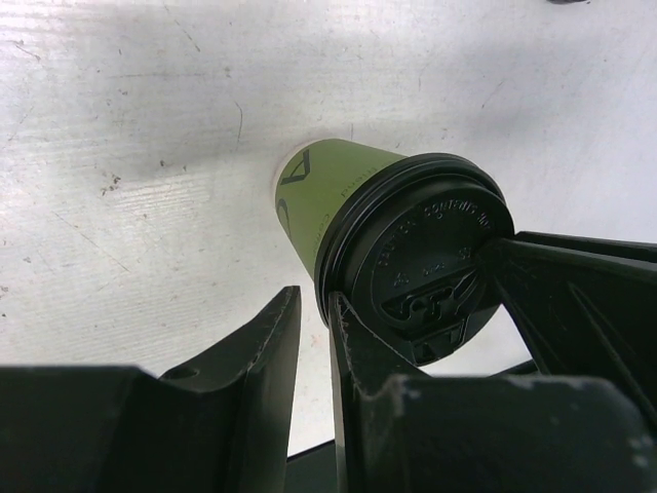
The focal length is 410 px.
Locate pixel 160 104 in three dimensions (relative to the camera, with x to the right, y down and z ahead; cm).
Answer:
(-8.0, -7.1, 19.4)

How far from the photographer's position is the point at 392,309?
156 mm

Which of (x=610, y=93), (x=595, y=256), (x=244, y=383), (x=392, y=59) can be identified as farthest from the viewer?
(x=610, y=93)

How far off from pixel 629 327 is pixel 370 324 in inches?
3.21

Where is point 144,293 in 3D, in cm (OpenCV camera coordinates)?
(-10.6, 2.5, 23.4)

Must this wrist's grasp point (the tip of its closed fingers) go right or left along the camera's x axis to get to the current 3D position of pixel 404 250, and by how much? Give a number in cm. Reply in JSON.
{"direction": "right", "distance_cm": 3.3}

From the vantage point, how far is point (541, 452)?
0.099 feet

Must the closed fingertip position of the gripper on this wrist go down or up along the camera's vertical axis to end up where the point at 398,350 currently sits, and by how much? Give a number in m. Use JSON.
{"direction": "down", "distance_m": 0.022}

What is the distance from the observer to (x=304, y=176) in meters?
0.198

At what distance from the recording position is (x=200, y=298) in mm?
251

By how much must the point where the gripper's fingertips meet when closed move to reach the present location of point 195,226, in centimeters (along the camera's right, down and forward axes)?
(-6.9, -3.1, 8.0)

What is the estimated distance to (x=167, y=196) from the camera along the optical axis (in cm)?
21.5

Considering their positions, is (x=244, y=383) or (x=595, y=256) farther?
(x=595, y=256)

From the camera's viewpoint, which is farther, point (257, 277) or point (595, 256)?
point (257, 277)

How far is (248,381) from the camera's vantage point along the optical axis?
0.067 meters

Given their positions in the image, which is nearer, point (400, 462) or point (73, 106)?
point (400, 462)

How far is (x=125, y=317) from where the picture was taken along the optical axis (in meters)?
0.236

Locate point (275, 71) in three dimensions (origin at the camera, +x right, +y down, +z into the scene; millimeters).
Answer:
(-26, -93, 209)

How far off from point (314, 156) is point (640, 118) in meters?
0.324

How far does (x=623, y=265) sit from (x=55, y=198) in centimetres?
23.5

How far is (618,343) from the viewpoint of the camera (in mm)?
123

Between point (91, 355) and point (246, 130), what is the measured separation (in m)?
0.161

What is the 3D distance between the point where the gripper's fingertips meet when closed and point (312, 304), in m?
0.144

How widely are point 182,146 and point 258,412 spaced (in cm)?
17.1

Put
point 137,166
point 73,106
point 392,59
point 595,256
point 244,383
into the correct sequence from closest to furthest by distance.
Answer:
point 244,383 → point 595,256 → point 73,106 → point 137,166 → point 392,59

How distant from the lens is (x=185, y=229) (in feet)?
0.745

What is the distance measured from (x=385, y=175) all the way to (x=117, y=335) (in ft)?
0.624
